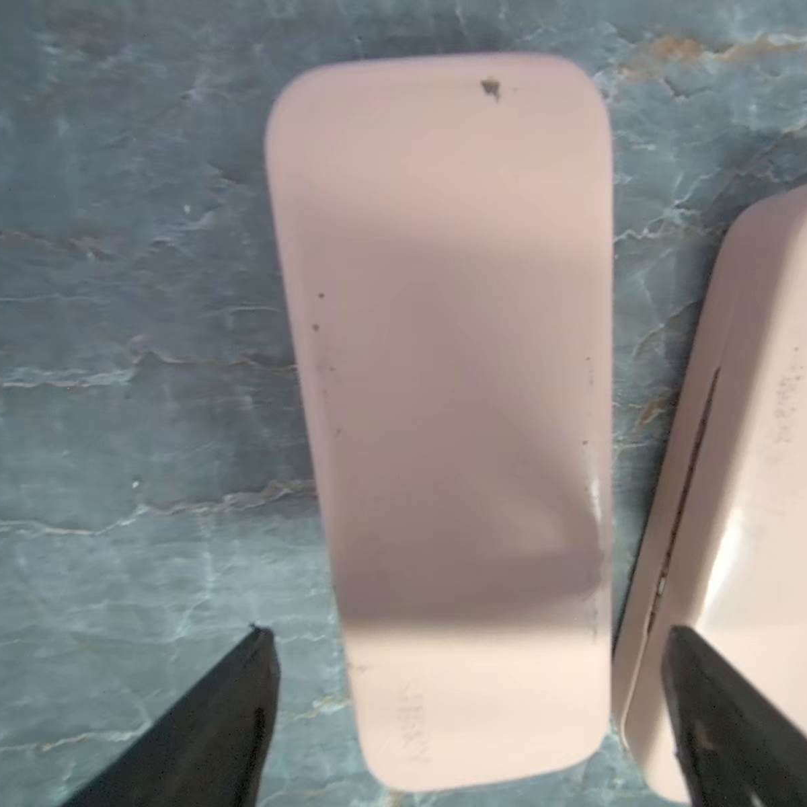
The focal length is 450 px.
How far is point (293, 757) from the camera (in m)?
0.15
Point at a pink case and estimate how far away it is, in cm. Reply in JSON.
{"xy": [438, 166], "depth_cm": 8.8}
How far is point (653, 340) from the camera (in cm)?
13.1
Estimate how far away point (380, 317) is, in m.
0.09
